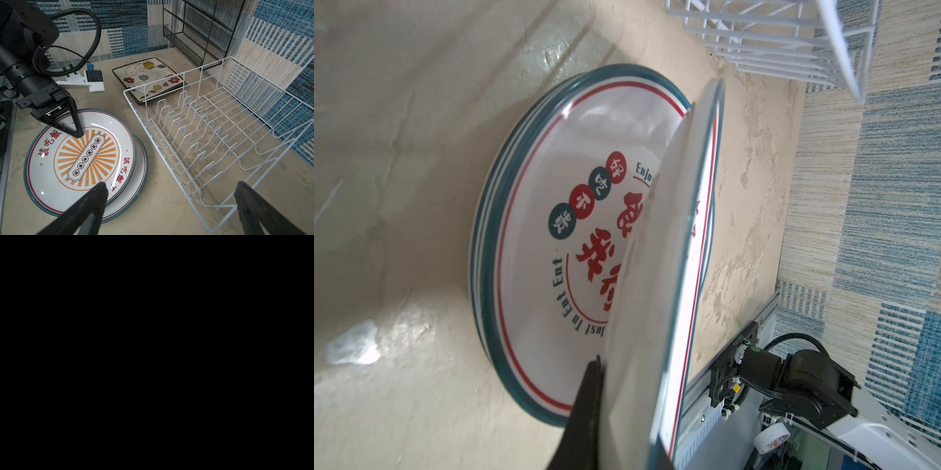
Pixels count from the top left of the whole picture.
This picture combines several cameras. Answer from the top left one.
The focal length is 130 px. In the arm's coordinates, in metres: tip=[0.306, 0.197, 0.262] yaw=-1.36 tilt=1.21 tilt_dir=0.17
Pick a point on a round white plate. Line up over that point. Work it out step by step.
Round white plate: at (87, 161)
Going straight down, the gripper lands at: (157, 227)
Offset right in the image ≈ -0.162 m
Offset up in the image ≈ 0.103 m
Image right, in the arm's axes = (cos(yaw), sin(yaw)) = (cos(-1.36), sin(-1.36)) = (0.209, -0.978)
Image up, in the arm's axes = (-sin(yaw), cos(yaw)) = (0.978, 0.209)
Move = offset right × image right + offset up × image up = -0.162 × (0.209, -0.978) + 0.103 × (0.978, 0.209) = (0.067, 0.180) m
Target = tip + move = (0.306, 0.197) + (0.067, 0.180) = (0.373, 0.377) m
Length of the move = √(0.067² + 0.180²) = 0.192 m
Lined up already (within 0.02 m)? 0.192 ≥ 0.02, so no
